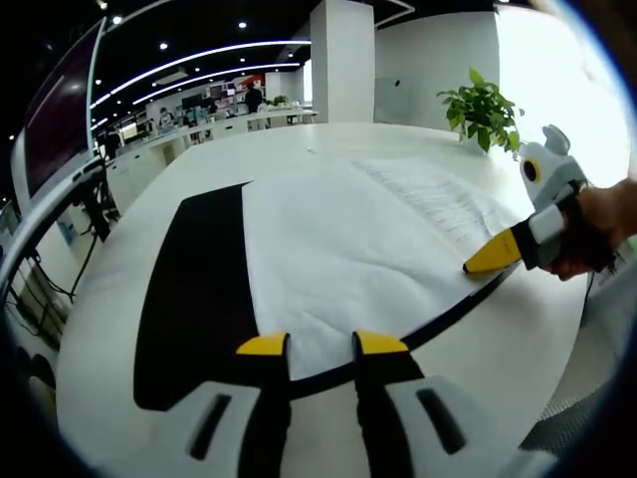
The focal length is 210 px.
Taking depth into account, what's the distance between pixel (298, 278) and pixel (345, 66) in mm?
Roughly 3038 millimetres
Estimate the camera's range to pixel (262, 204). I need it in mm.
Roughly 263 millimetres
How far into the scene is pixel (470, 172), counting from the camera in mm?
Roughly 400 millimetres
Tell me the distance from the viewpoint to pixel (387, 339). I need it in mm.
Roughly 95 millimetres
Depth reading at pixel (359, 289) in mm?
Roughly 148 millimetres
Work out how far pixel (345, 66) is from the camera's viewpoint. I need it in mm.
Roughly 2077 millimetres
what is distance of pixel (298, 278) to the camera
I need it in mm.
Roughly 162 millimetres
